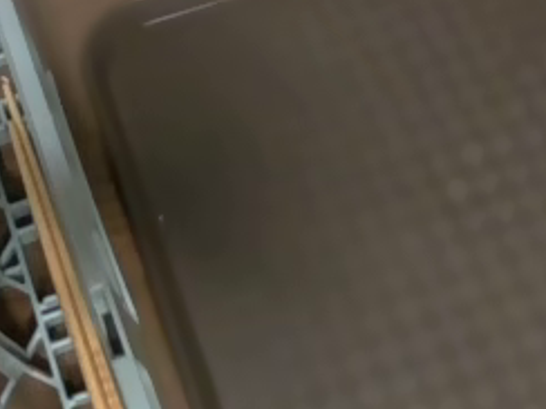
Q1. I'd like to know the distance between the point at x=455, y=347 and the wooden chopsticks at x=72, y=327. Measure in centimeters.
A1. Roughly 20 centimeters in a straight line.

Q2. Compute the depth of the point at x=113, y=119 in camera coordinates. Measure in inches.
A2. Somewhere near 17 inches.

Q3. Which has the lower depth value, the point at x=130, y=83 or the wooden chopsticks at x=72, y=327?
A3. Looks like the wooden chopsticks at x=72, y=327.

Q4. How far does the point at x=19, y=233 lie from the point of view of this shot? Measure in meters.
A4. 0.38 meters or so.

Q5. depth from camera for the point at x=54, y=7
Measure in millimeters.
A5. Close to 452 millimeters.

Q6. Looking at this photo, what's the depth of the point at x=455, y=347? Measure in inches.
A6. Approximately 16 inches.

